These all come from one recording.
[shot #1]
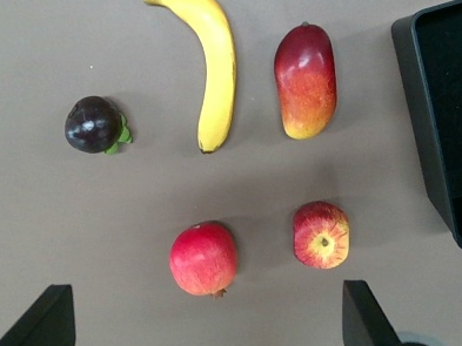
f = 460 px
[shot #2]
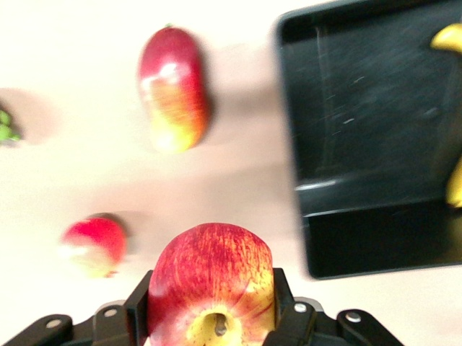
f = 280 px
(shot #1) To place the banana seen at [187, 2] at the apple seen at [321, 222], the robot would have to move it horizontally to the right in the image.
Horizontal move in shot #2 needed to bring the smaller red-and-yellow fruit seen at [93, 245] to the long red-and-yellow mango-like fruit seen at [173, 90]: right.
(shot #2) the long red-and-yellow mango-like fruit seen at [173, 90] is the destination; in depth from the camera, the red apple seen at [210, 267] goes farther
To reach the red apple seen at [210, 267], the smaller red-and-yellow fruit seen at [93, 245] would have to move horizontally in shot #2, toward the right.
